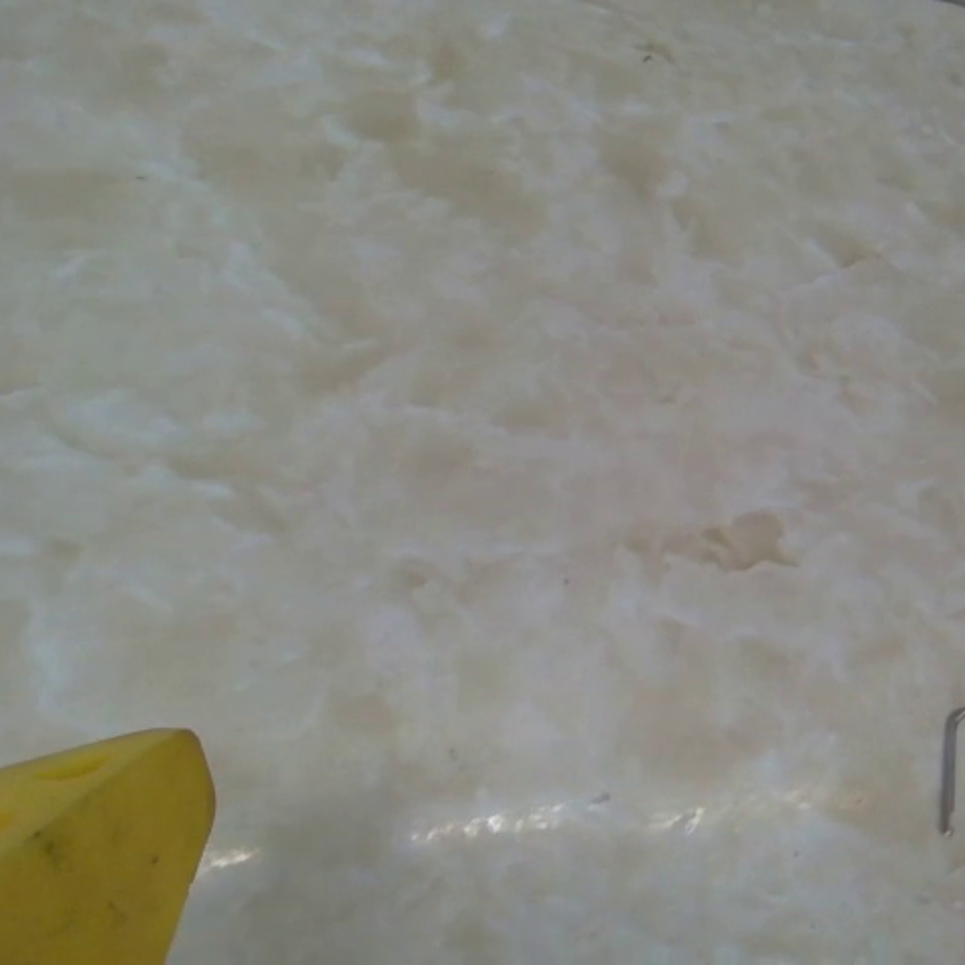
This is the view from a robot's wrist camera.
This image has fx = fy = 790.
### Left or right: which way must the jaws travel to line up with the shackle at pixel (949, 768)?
Right.

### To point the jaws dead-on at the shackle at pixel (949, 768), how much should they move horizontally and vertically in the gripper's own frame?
Right by 14.8 centimetres; down by 18.3 centimetres.

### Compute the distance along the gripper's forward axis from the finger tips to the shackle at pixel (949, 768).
18.1 centimetres.

